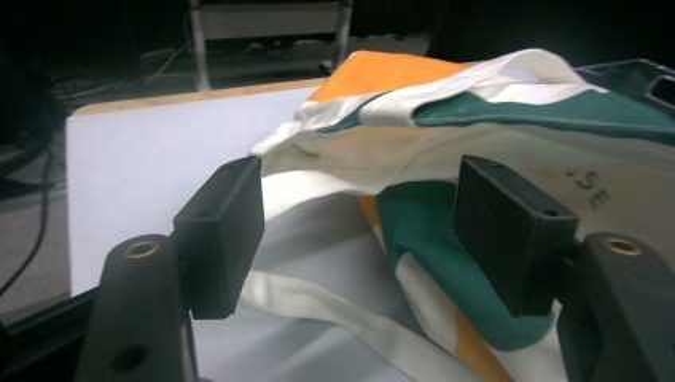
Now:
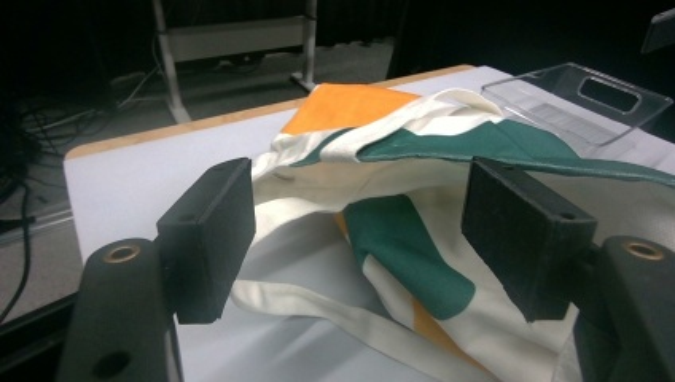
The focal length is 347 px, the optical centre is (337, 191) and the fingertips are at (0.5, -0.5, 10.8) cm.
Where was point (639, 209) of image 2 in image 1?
out of view
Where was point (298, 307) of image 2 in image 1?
[310, 309]
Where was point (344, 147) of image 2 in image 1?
[395, 104]
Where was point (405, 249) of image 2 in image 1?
[455, 251]
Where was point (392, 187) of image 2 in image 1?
[447, 168]
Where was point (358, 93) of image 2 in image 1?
[404, 61]
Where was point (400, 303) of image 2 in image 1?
[440, 318]
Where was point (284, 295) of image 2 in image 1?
[294, 292]
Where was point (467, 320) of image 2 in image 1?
[537, 357]
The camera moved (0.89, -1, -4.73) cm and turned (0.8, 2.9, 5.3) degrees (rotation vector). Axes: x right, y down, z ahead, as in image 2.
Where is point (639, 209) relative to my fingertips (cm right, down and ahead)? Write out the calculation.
Match in image 1: out of view, so can't triangulate
Depth ~ 12.2 cm
Right of the camera = (x - centre x) * depth / focal length = (639 - 337) * 12.2 / 347 = 10.6 cm
Down from the camera = (y - centre y) * depth / focal length = (209 - 191) * 12.2 / 347 = 0.6 cm
From the fingertips = (right, down, depth) - fingertips = (10.6, 0.6, 12.2) - (0.5, -0.5, 10.8) = (10.1, 1.1, 1.4) cm
Between the fingers? no
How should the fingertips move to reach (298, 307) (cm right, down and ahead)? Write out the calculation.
Match in image 1: (310, 309)
Lens distortion: small, but the point shifts too little to triangulate reliably
Depth ~ 26.1 cm
Right of the camera = (x - centre x) * depth / focal length = (298 - 337) * 26.1 / 347 = -2.9 cm
Down from the camera = (y - centre y) * depth / focal length = (307 - 191) * 26.1 / 347 = 8.7 cm
From the fingertips = (right, down, depth) - fingertips = (-2.9, 8.7, 26.1) - (0.5, -0.5, 10.8) = (-3.4, 9.2, 15.3) cm
Between the fingers? no
